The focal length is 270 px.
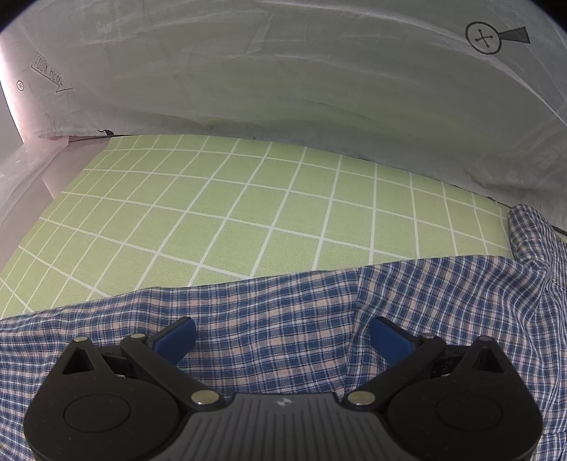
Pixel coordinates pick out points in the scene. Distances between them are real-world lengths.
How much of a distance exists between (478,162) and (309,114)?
0.575 feet

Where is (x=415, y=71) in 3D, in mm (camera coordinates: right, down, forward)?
(101, -136, 144)

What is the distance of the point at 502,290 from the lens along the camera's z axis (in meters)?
0.144

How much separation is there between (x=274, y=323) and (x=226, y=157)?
188mm

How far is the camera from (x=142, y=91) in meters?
0.240

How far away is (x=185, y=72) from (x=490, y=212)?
34.6 centimetres

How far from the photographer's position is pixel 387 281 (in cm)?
15.5

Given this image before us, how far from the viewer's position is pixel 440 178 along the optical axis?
233mm

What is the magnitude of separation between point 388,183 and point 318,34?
149 millimetres

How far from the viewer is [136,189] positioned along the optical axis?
0.769ft

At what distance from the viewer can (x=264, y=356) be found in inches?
5.28

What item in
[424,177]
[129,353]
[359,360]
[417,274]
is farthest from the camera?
[424,177]

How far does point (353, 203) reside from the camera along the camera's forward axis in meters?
0.214

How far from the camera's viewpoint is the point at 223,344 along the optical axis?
14.0cm

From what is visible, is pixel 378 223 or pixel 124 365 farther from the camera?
pixel 378 223

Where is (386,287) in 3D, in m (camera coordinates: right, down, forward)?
(0.065, 0.022, 0.154)

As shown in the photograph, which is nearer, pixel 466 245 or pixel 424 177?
pixel 466 245

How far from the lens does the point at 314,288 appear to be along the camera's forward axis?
0.501 ft

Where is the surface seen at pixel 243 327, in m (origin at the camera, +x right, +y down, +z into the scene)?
(-0.022, 0.043, 0.145)

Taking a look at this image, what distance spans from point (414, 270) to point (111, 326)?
19.7cm

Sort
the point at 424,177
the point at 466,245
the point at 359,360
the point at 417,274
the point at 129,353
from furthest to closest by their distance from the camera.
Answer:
the point at 424,177 → the point at 466,245 → the point at 417,274 → the point at 359,360 → the point at 129,353

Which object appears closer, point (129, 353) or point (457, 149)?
point (129, 353)

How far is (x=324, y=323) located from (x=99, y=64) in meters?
0.378
